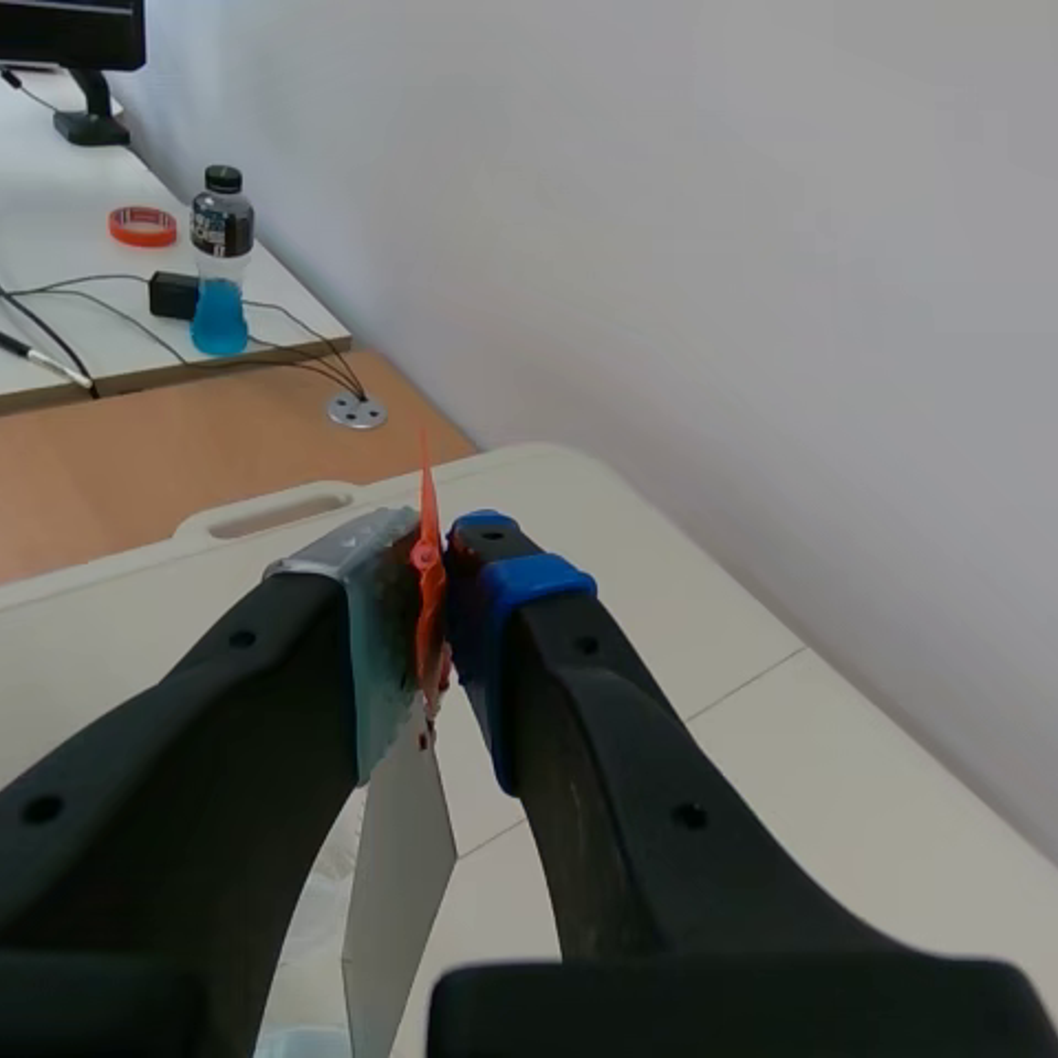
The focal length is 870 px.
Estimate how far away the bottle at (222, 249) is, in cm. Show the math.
Actual size ~ 22.9 cm
Opposite edges: (222, 166), (222, 353)
Size in pixels = 353 - 166 = 187 px
Depth = focal length * actual size / size in pixels = 870 * 22.9 / 187 = 106.5 cm
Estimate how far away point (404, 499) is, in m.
0.64
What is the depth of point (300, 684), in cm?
9.2
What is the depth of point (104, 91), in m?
1.48
